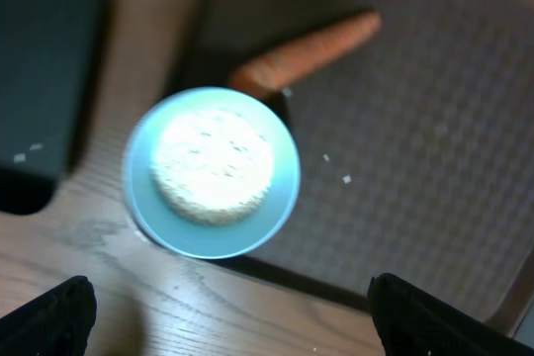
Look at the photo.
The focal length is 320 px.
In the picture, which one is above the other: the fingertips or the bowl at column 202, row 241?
In the picture, the bowl at column 202, row 241 is above the fingertips.

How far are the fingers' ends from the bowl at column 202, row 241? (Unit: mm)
My estimate: 154 mm.

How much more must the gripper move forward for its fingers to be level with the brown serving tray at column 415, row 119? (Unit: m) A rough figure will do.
0.21 m or so.

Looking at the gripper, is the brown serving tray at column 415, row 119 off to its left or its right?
I'm going with right.

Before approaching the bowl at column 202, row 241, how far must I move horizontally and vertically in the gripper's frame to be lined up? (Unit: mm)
It's 21 mm left and 80 mm down.

